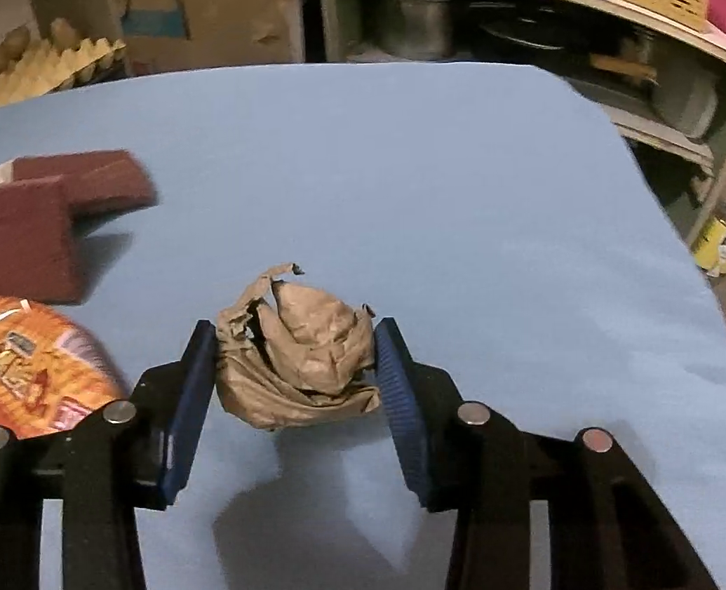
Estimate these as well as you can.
Estimate the distance between the camera and the crumpled brown paper at <299, 360>. -> 10.8 cm
Estimate the distance between the camera and pixel <348, 222>. -> 22.3 cm
Estimate the distance between the camera and pixel <22, 289>. -> 17.4 cm
Estimate the distance between the camera and pixel <106, 188>. -> 21.3 cm
Estimate the distance between the camera and pixel <290, 81>. -> 31.5 cm
Estimate the distance between the camera and pixel <27, 8>. -> 53.0 cm
Estimate how far from the lens pixel <339, 540> is. -> 13.1 cm
Checking: how far is pixel <369, 183> from my camera right now? -> 24.2 cm
